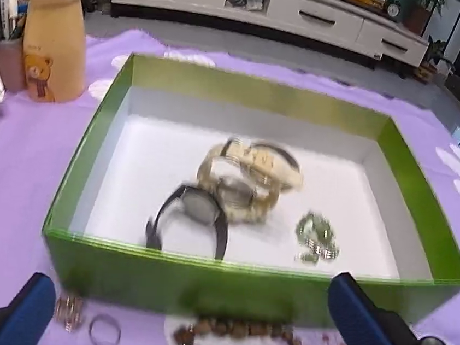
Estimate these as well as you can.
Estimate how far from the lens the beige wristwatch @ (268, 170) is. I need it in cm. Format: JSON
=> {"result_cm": 23}
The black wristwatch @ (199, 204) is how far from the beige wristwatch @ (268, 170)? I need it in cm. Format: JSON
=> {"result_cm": 6}
